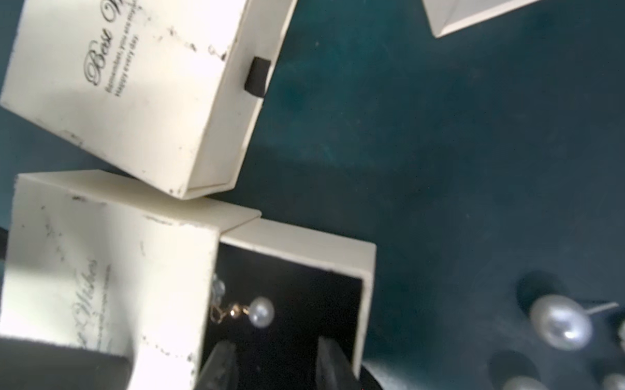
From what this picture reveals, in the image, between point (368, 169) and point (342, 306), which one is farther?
point (368, 169)

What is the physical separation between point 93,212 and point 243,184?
0.173ft

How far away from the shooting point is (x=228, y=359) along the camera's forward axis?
0.292ft

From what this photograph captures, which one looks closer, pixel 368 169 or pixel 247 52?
pixel 247 52

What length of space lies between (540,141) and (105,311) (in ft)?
0.473

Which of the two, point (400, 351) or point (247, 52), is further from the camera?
point (400, 351)

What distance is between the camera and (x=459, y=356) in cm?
12.5

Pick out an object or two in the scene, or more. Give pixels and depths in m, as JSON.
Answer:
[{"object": "pulled-out drawer", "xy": [366, 281], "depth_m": 0.094}, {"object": "loose earrings", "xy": [559, 324], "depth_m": 0.112}, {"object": "pearl earring", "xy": [260, 311], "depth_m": 0.098}, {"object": "mat", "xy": [462, 157], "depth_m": 0.120}]

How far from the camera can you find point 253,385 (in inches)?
3.93

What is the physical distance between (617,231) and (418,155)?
0.057 m

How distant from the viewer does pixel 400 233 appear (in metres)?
0.125

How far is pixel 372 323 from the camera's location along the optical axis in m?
0.128

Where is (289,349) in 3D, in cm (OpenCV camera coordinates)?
(-0.7, 3.9, 9.8)

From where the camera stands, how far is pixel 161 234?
10.0cm

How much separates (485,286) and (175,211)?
101 mm

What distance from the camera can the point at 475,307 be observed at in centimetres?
12.3

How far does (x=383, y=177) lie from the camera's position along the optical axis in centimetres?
12.4

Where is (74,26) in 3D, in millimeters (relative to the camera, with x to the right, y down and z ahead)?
(-76, -51, 99)
